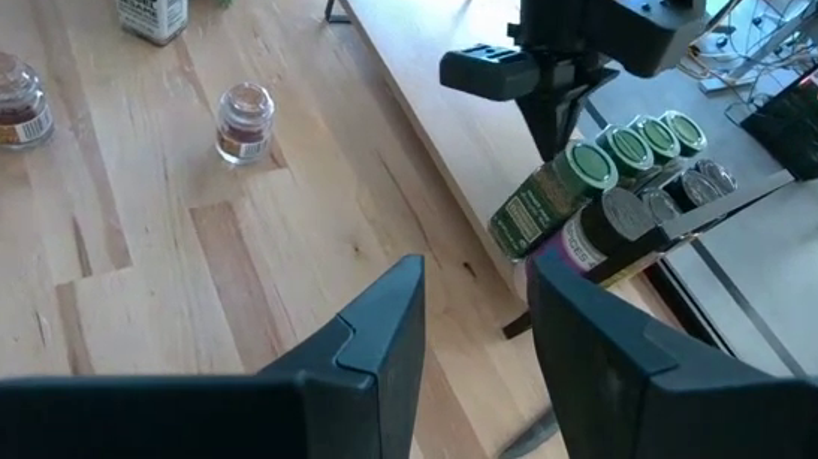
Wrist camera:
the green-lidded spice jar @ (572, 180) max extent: 4.4 inches.
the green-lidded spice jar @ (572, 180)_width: 1.6 inches.
